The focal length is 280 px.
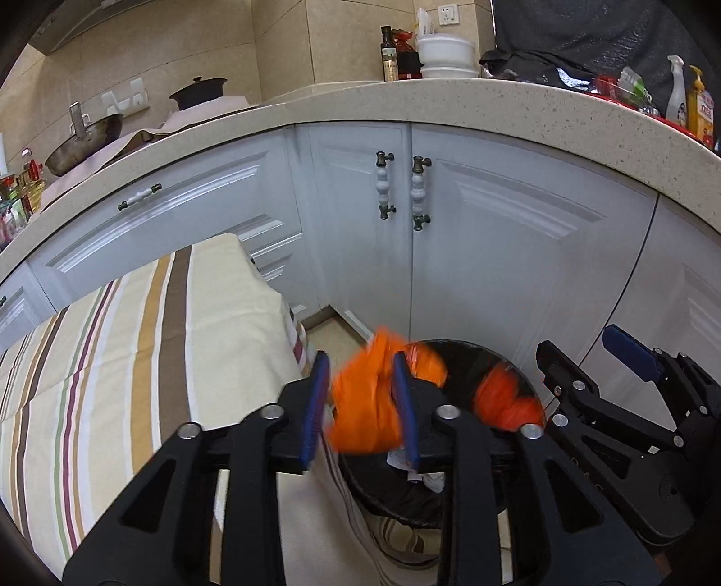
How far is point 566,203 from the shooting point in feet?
0.744

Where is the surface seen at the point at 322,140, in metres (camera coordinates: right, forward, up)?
(-0.086, 0.544, 0.331)

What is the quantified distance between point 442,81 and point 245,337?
1.094 ft

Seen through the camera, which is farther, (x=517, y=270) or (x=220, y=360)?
(x=517, y=270)

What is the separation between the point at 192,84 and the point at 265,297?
0.823 metres

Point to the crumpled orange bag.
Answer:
[365,410]

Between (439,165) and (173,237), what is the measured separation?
59.7 centimetres

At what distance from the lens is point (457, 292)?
0.438 metres

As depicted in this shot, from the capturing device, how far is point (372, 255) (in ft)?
1.972

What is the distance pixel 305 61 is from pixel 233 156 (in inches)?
15.27

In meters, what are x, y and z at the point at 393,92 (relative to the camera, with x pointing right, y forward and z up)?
(0.043, 0.305, 0.270)

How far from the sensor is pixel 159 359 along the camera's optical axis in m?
0.187

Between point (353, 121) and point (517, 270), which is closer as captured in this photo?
point (517, 270)

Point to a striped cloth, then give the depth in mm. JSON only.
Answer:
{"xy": [135, 338], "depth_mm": 209}

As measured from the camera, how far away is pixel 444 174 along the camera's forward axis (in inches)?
13.82

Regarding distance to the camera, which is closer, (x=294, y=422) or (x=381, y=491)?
(x=294, y=422)

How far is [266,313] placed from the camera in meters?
0.232

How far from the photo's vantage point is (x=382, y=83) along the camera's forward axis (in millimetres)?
309

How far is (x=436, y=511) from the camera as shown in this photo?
0.235m
